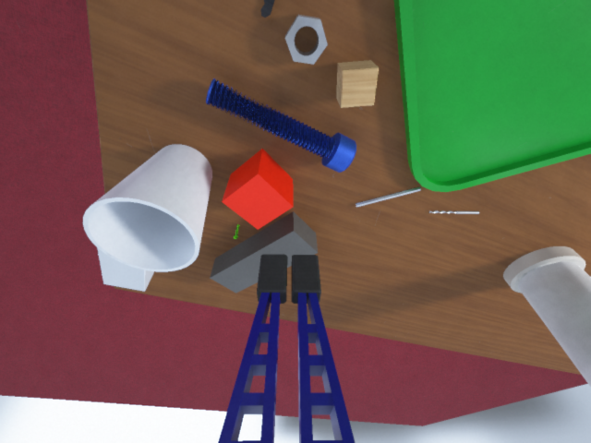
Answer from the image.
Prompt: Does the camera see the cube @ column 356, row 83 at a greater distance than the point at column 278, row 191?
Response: No

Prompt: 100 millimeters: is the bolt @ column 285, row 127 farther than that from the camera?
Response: Yes

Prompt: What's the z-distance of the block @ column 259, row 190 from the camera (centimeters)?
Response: The block @ column 259, row 190 sits about 22.0 centimeters away.

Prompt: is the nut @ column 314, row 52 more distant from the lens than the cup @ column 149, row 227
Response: No

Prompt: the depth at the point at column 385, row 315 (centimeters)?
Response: It's 47.2 centimeters away.

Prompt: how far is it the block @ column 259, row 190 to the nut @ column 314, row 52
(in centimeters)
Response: My estimate is 11.1 centimeters.

